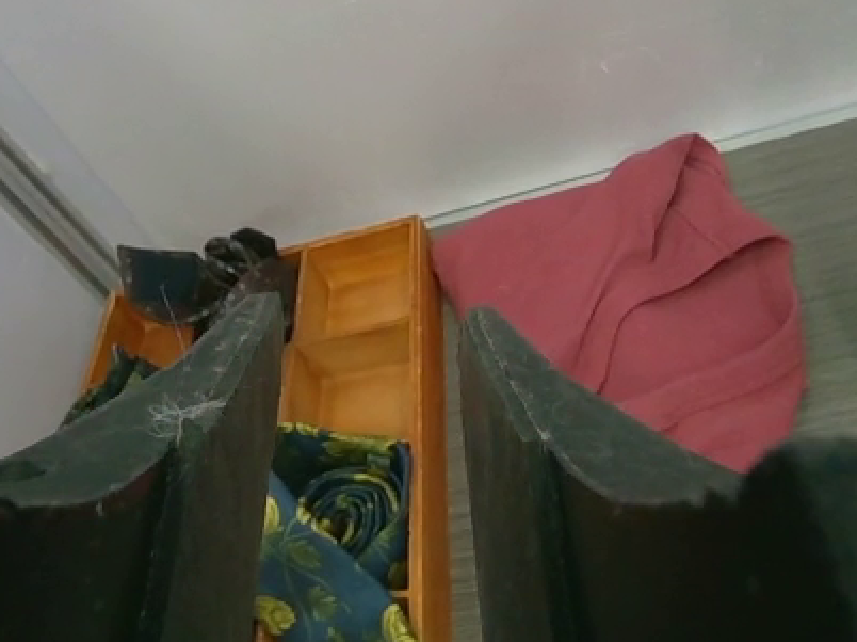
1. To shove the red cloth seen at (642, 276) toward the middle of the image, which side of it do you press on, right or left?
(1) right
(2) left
1
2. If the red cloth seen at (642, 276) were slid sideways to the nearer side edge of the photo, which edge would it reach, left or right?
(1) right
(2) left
1
